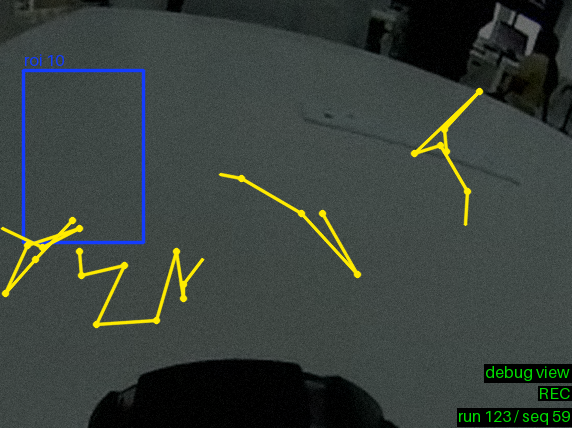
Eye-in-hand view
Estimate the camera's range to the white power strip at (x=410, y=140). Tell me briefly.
About 0.465 m.
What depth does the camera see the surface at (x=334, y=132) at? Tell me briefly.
The depth is 0.426 m.
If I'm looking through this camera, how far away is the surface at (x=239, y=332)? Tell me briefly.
0.197 m or so.
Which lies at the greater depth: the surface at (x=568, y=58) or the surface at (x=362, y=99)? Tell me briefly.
The surface at (x=568, y=58) is farther.
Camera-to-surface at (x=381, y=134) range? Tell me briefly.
Maybe 0.453 m.
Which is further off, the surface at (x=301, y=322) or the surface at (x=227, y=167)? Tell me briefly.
Looks like the surface at (x=227, y=167).
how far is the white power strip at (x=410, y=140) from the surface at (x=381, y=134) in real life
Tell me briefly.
Roughly 0.038 m.
